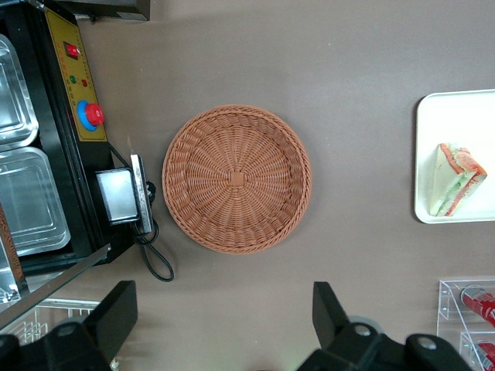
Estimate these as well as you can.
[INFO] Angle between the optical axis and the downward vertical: 9 deg
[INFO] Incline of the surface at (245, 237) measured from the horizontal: 49 deg
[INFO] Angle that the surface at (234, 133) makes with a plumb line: 85 deg
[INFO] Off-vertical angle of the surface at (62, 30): 1 deg
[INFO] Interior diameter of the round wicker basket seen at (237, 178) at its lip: 272 mm
